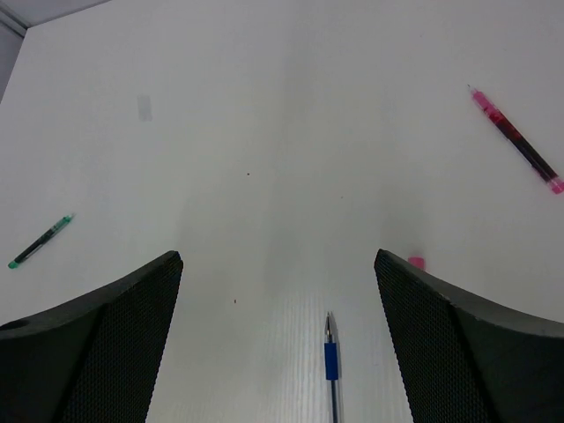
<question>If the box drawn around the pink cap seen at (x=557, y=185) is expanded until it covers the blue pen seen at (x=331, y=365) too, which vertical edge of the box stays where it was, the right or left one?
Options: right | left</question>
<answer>right</answer>
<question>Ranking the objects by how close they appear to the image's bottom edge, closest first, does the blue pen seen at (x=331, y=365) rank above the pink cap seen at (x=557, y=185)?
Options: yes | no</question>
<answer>yes</answer>
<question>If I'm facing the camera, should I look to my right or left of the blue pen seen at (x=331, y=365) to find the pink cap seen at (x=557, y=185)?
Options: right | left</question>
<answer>left</answer>
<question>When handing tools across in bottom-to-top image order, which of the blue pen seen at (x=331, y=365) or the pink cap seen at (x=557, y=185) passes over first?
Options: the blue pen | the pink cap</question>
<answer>the blue pen</answer>
